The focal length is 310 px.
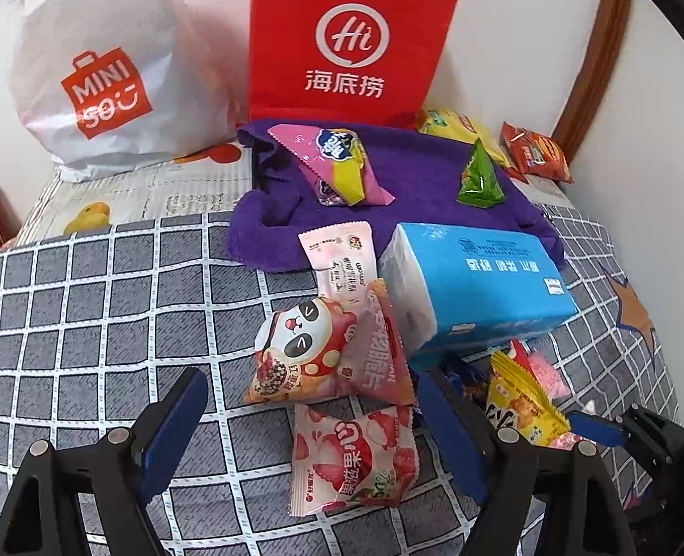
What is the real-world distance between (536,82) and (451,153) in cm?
35.2

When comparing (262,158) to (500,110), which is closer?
(262,158)

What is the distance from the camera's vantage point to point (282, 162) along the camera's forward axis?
12.25 inches

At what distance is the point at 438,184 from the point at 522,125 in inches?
15.74

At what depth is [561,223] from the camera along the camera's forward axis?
0.397 metres

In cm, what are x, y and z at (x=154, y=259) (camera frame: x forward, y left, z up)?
(21.4, 14.9, 1.6)

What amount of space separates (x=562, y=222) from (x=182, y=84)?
21.64 inches

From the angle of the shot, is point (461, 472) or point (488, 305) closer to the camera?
point (461, 472)

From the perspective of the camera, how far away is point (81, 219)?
8.91 inches

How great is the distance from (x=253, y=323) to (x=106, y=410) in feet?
0.394

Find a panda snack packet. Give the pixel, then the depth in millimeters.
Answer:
(319,347), 163 millimeters

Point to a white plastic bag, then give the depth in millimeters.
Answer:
(97, 66), 171 millimeters

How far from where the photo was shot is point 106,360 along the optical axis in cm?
16.0

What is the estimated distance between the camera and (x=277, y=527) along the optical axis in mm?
123

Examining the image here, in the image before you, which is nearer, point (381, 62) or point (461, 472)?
point (461, 472)

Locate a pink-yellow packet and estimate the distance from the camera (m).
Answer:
(334, 161), 0.255 m

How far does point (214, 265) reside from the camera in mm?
222

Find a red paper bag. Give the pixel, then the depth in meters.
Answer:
(349, 35), 0.269 meters

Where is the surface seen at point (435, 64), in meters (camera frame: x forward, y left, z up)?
(0.307, -0.124, 0.266)

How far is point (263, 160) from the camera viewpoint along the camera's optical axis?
286 millimetres

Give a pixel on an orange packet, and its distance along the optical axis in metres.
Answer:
(537,151), 0.491 metres

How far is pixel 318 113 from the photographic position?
34.6 cm

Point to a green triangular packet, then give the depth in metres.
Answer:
(480, 176), 0.335 metres
